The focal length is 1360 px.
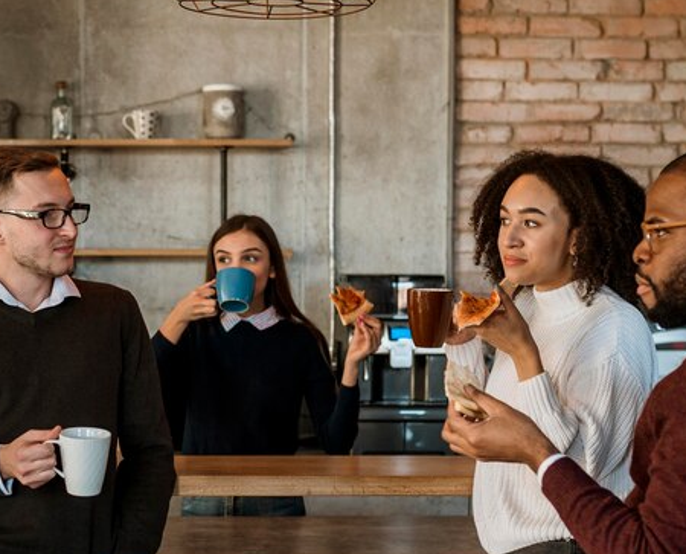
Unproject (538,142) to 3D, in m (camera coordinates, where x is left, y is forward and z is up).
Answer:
(-0.85, 5.93, 0.58)

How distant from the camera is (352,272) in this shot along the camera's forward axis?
234 inches

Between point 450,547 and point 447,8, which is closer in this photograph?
point 450,547

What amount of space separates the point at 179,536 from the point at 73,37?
3335 millimetres

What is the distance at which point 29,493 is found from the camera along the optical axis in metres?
2.13

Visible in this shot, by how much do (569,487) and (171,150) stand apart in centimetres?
447

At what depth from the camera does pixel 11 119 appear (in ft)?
18.8

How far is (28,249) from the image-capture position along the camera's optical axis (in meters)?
2.23

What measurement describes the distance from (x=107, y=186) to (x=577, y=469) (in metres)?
4.48

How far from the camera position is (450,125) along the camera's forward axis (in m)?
5.89

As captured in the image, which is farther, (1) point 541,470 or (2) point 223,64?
(2) point 223,64

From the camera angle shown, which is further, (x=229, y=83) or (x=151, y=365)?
(x=229, y=83)

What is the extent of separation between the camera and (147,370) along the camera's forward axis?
7.55 feet

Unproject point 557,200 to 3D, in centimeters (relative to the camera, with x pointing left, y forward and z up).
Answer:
(-34, 214, 12)

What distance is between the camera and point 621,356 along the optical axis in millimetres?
1987

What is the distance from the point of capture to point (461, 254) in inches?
234

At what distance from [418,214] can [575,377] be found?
12.9ft

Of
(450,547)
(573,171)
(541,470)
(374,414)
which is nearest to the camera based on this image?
(541,470)

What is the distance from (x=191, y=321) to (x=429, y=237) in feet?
8.68

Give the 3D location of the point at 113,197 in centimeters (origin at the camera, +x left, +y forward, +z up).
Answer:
(99, 589, 34)

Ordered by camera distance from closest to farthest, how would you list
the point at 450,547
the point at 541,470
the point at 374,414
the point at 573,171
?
the point at 541,470, the point at 573,171, the point at 450,547, the point at 374,414

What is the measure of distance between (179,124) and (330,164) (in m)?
0.67

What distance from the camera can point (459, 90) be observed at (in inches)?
233
